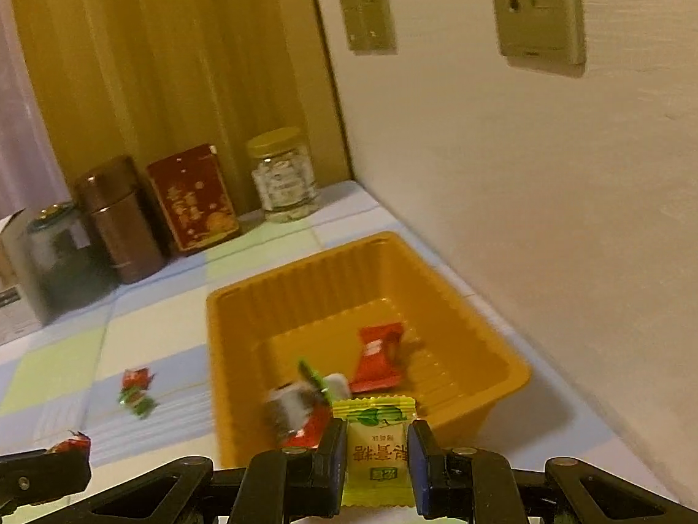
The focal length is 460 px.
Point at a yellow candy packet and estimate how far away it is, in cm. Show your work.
Pixel: (378, 458)
Endpoints: (374, 396), (379, 508)
Apparent span = √((379 - 374)² + (508 - 396)²) = 112 px
True span ≈ 3.4 cm
Distance from the camera = focal length × true span / apparent span = 460 × 3.4 / 112 = 14.0 cm
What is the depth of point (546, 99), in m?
0.264
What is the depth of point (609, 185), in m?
0.242
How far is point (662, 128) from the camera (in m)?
0.185
